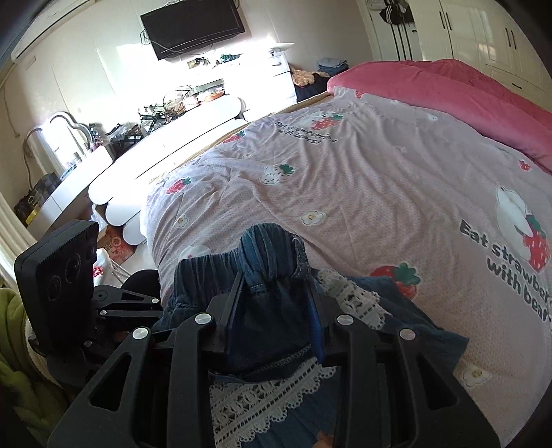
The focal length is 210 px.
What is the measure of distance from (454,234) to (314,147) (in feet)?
1.14

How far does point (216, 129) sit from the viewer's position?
1.29 metres

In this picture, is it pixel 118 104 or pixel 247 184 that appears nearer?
pixel 247 184

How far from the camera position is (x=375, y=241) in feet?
0.81

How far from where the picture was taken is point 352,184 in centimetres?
33.1

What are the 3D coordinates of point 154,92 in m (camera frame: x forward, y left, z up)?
(1.159, 0.900, 1.007)

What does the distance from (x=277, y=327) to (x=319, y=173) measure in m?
0.33

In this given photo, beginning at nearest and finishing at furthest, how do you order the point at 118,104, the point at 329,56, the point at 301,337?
1. the point at 301,337
2. the point at 118,104
3. the point at 329,56

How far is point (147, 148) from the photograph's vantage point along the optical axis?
3.580 ft

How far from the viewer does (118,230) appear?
1.16m

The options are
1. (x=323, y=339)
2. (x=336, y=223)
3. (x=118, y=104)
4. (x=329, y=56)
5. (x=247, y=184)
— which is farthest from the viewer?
(x=329, y=56)

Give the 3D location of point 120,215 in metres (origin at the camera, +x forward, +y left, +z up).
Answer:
(1.129, 1.017, 0.078)

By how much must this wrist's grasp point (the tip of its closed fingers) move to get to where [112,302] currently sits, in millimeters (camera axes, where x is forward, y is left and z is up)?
(5, 140, -28)

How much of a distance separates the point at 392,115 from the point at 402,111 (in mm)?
45

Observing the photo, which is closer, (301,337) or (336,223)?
(301,337)

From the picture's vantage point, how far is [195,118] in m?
1.21

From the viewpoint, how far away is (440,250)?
0.656ft

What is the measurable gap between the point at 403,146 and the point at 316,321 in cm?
43.0

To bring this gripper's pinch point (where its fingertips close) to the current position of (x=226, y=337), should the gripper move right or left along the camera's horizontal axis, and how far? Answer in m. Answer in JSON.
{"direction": "left", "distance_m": 0.018}

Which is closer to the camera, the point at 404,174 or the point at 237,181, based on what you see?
the point at 404,174

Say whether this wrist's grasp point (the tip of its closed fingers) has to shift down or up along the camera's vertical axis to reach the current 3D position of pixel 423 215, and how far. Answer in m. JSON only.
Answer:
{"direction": "up", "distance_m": 0.052}

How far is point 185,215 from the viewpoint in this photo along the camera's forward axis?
40.9cm

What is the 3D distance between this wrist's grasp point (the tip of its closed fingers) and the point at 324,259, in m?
0.14

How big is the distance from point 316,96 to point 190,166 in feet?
2.12

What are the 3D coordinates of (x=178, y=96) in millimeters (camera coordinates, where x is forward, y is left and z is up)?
(1255, 717, 983)

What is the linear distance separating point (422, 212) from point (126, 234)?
1561 millimetres

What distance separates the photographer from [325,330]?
71 millimetres
